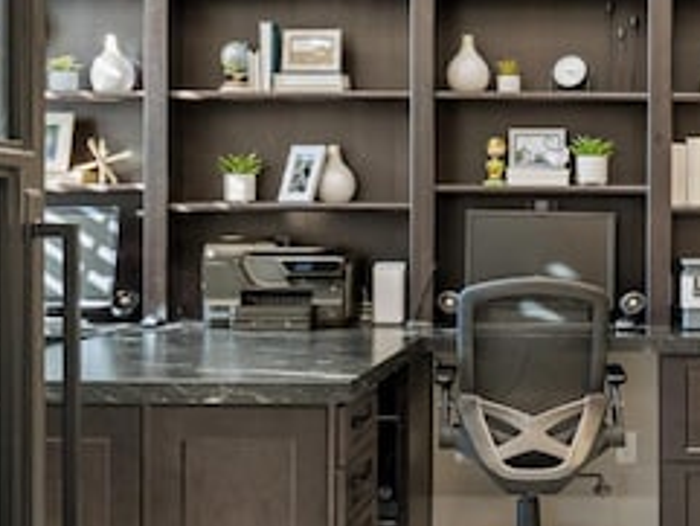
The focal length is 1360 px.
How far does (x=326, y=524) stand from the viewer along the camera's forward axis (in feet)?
11.4

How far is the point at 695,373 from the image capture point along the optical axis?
4453 millimetres

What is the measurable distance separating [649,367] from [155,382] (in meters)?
2.28

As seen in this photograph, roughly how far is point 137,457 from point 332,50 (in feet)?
6.88

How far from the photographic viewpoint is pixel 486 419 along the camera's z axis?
438 cm

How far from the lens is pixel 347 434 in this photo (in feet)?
11.7

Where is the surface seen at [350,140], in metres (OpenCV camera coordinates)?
(0.00, -0.47, 5.31)

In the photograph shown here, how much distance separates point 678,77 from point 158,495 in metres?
2.62

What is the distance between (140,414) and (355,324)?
67.0 inches

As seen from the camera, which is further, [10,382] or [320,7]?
[320,7]

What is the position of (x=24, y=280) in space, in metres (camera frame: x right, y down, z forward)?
(-0.37, 0.02, 1.69)

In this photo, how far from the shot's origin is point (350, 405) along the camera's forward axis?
11.8 ft

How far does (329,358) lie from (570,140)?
5.42 feet

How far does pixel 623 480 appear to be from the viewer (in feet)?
16.8

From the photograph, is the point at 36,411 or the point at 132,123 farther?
the point at 132,123

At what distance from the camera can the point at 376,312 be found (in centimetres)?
509

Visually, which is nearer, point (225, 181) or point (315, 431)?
point (315, 431)

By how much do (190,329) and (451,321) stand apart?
94 cm

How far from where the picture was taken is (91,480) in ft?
11.6

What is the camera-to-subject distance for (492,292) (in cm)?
416

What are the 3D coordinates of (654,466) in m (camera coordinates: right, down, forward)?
(1.16, 0.78, 5.15)

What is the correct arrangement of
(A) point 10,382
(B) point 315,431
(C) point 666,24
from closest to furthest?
(A) point 10,382 < (B) point 315,431 < (C) point 666,24

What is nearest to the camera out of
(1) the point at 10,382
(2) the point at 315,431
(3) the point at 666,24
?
(1) the point at 10,382
